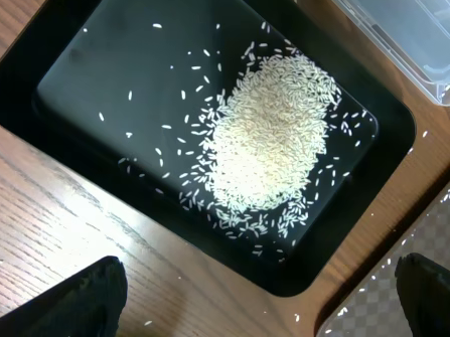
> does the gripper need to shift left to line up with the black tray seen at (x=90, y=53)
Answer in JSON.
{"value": true}
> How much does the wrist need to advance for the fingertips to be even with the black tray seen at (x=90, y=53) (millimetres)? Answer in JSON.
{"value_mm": 185}
